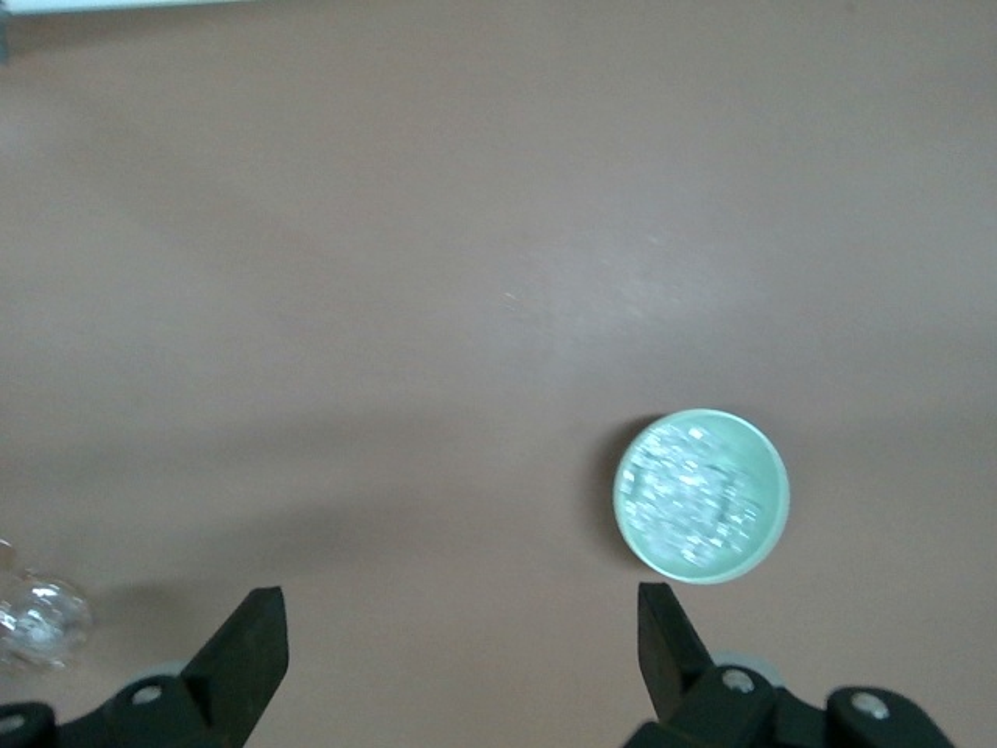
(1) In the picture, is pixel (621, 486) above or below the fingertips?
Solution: Above.
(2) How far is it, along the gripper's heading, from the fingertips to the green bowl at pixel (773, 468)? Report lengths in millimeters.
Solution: Roughly 301 millimeters.
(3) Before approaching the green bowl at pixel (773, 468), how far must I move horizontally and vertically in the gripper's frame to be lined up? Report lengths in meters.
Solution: Right 0.227 meters, then down 0.048 meters.
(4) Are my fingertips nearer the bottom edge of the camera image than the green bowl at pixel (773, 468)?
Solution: Yes.
